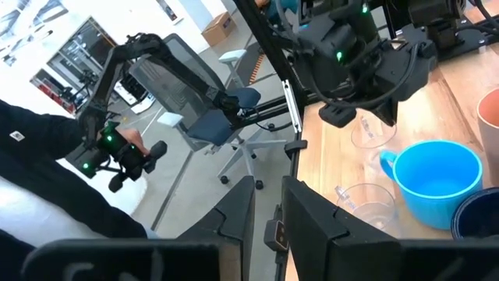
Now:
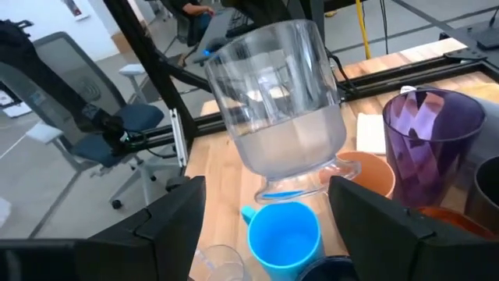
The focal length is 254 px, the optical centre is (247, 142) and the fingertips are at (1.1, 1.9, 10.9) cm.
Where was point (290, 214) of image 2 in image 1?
[441, 154]
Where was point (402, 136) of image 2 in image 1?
out of view
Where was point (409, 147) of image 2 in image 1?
out of view
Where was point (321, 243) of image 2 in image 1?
[481, 178]
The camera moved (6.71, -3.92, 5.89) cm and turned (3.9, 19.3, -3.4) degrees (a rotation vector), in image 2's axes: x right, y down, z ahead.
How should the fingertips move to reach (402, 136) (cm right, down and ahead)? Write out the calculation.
Same point in image 1: out of view, so can't triangulate
Depth by eye ≈ 26.0 cm
Right of the camera ≈ 16.1 cm
Down from the camera ≈ -0.6 cm
From the fingertips = (right, down, depth) - fingertips = (16.1, -0.6, 26.0) - (1.1, 1.9, 10.9) = (15.0, -2.5, 15.1) cm
Between the fingers? no
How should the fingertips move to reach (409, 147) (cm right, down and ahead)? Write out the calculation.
Same point in image 1: out of view, so can't triangulate
Depth by eye ≈ 26.3 cm
Right of the camera ≈ 17.0 cm
Down from the camera ≈ 0.6 cm
From the fingertips = (right, down, depth) - fingertips = (17.0, 0.6, 26.3) - (1.1, 1.9, 10.9) = (15.9, -1.3, 15.4) cm
Between the fingers? no
